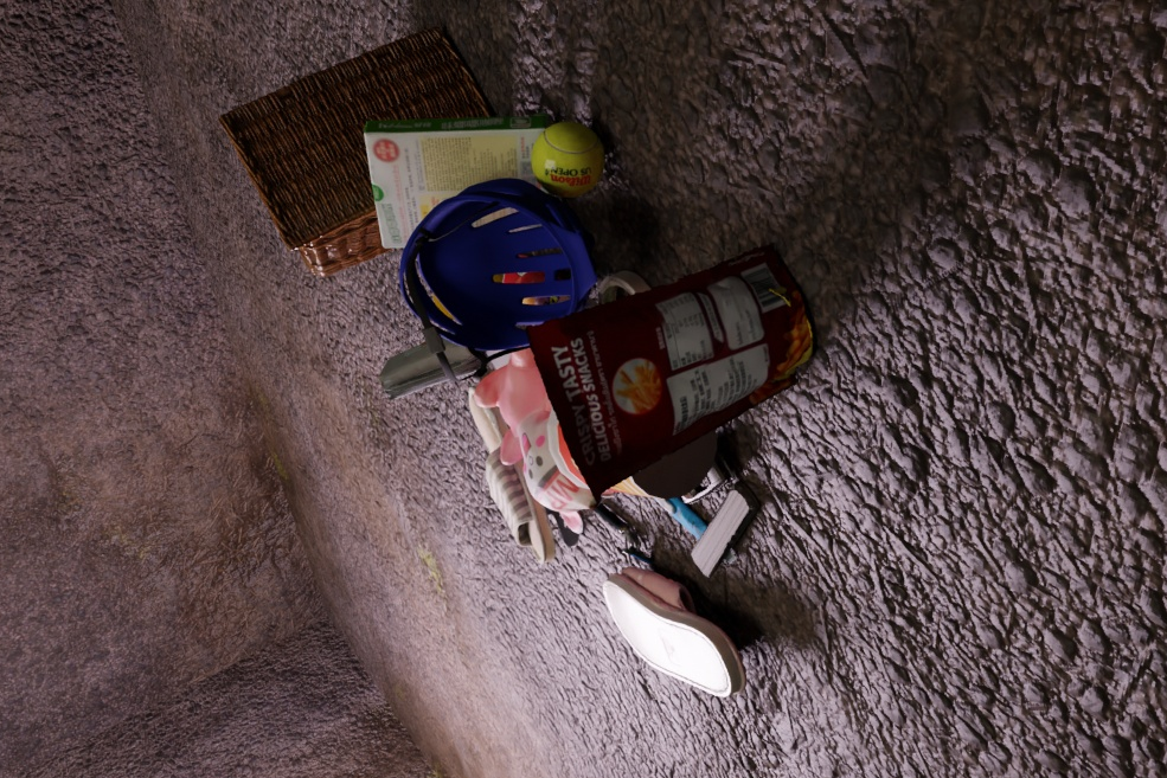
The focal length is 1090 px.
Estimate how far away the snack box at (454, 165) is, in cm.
103.8
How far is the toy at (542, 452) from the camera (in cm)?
121.4
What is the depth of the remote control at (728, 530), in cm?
104.1
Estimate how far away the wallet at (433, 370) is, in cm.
137.2
